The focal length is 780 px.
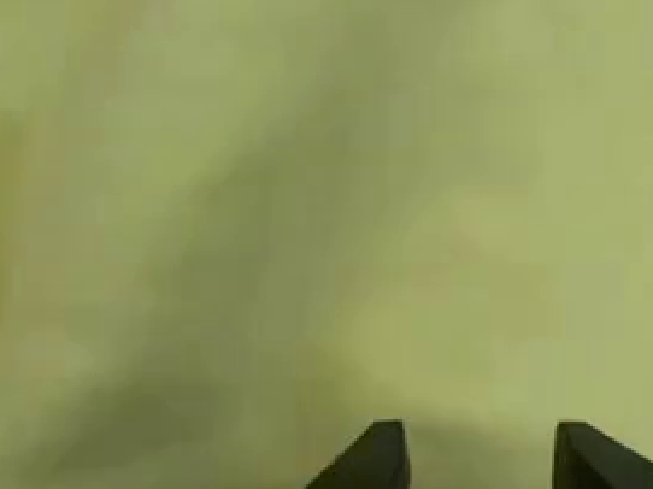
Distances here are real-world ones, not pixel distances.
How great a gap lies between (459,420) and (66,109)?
92mm

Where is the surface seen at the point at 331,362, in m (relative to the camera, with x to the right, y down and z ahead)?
(0.001, 0.023, 0.151)

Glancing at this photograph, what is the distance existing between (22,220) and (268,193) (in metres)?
0.043

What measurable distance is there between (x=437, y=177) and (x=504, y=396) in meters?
0.050

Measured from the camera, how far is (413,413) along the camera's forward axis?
0.153 m

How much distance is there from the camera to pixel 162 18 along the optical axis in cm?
14.0

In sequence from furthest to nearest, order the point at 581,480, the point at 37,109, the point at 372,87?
the point at 372,87, the point at 37,109, the point at 581,480

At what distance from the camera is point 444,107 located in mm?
177

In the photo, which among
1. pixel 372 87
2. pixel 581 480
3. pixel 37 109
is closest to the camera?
pixel 581 480

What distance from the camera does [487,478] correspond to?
0.156 m

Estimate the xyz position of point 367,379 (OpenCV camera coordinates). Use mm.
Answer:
(8, 27, 153)

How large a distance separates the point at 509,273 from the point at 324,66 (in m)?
0.061

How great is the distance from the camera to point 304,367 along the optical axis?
0.148m

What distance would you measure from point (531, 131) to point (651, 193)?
4.2cm

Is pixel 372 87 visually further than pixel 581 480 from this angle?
Yes

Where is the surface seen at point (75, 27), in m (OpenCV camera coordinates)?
(-0.039, -0.034, 0.133)

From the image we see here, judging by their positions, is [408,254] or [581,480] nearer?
[581,480]

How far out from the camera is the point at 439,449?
0.501 feet

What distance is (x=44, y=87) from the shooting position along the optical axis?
0.128 metres

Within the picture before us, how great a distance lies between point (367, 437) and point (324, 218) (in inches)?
2.68

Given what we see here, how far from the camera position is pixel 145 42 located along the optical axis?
5.41 inches

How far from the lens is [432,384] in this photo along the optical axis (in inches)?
6.20

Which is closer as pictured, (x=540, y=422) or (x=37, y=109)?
(x=37, y=109)
